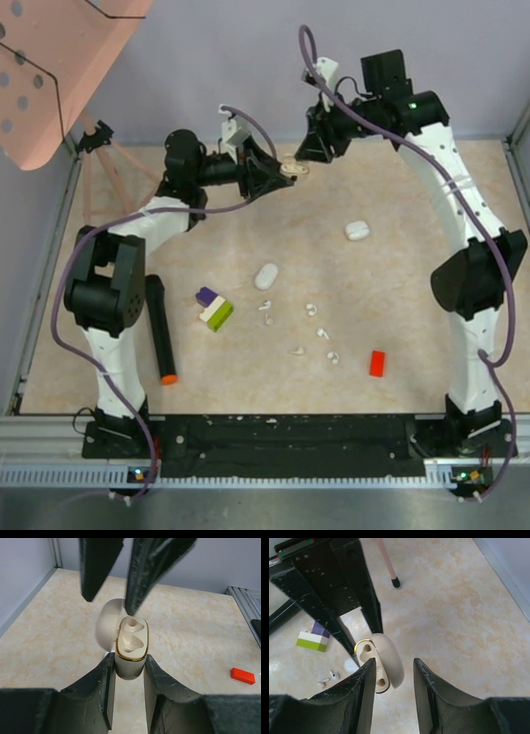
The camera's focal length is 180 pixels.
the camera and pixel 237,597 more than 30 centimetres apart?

yes

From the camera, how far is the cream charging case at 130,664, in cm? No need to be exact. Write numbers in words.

twelve centimetres

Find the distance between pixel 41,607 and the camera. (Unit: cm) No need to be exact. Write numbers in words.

fifty-two centimetres

